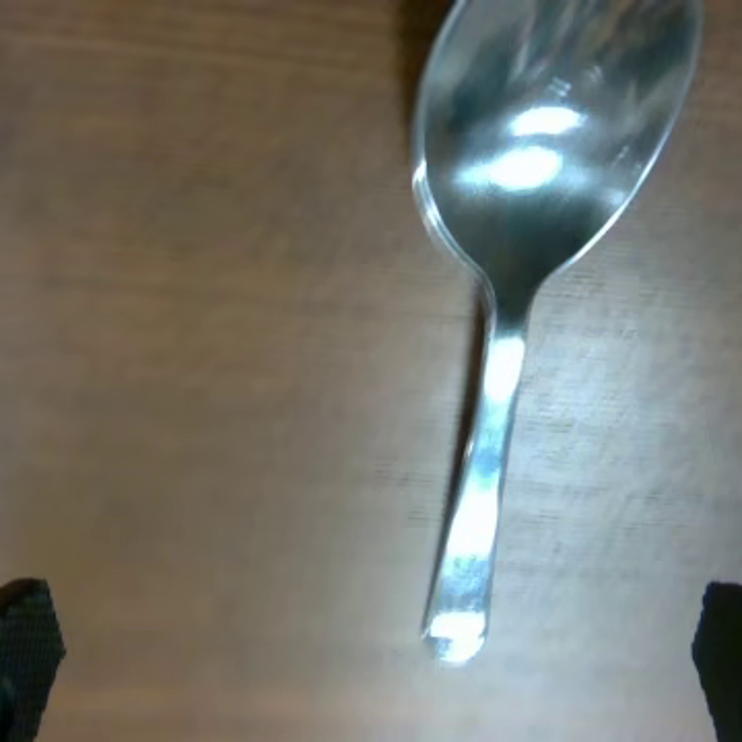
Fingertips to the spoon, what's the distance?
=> 8.8 centimetres
